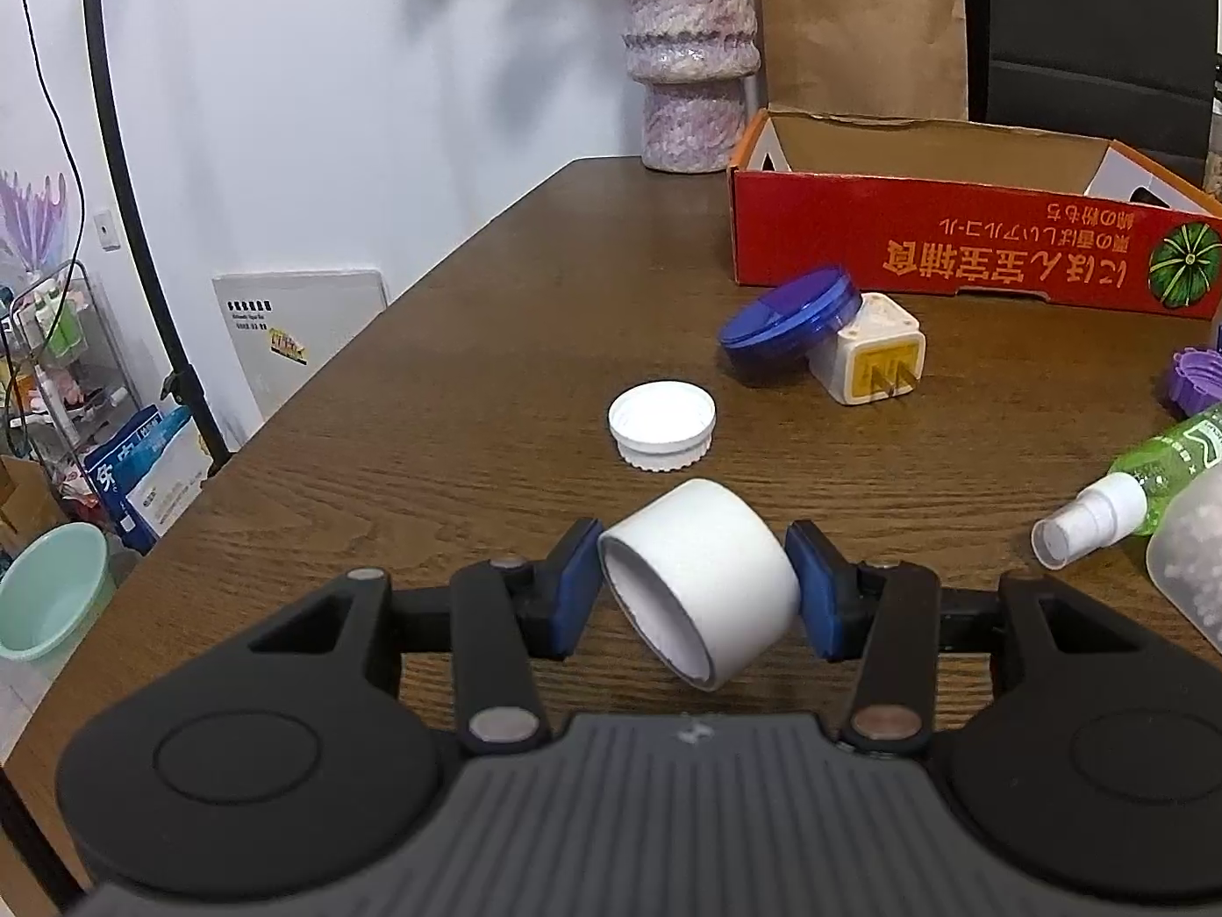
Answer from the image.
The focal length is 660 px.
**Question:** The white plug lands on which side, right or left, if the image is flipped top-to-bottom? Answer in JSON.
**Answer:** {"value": "right"}

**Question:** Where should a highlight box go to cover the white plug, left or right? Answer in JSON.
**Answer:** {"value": "right"}

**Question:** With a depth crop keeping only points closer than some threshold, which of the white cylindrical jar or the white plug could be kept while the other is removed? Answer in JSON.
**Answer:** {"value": "the white cylindrical jar"}

